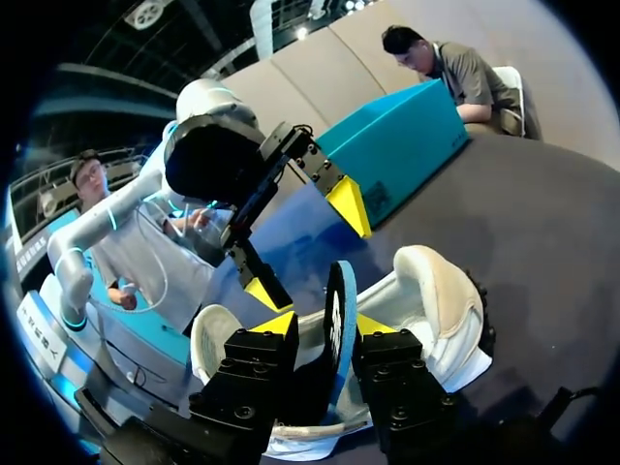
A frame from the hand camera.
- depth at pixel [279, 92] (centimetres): 160.9
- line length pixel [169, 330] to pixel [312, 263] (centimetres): 262.7
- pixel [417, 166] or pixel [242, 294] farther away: pixel [242, 294]
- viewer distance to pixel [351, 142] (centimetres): 26.6
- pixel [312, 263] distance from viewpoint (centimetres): 38.6
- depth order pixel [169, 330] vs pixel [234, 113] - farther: pixel [169, 330]
